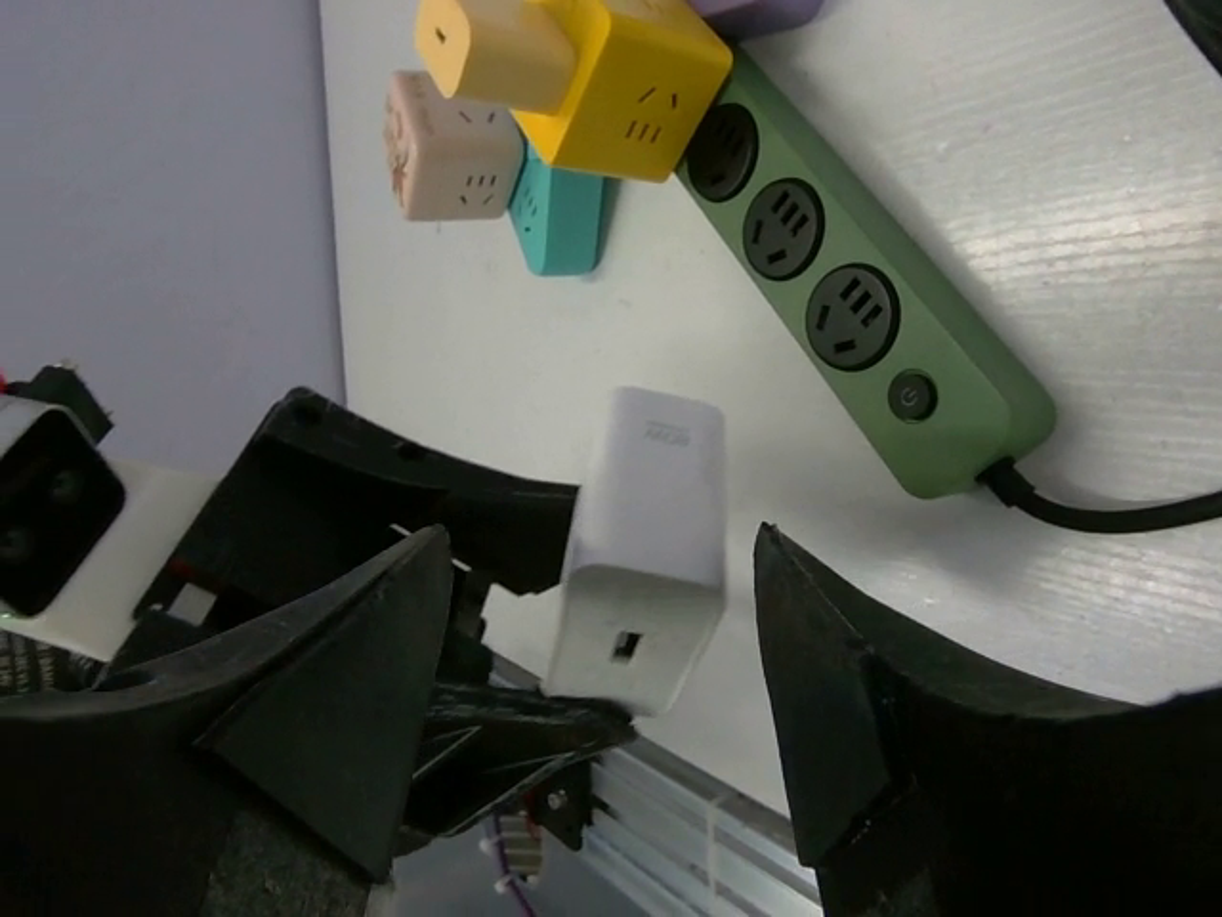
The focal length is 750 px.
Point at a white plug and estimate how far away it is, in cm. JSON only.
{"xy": [646, 539], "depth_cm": 15.2}
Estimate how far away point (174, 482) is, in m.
0.211
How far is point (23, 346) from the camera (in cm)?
58.3
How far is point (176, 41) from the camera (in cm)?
63.7
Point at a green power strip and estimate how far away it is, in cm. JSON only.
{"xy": [940, 396], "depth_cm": 23.6}
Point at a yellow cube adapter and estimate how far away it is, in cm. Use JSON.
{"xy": [608, 85], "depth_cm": 26.3}
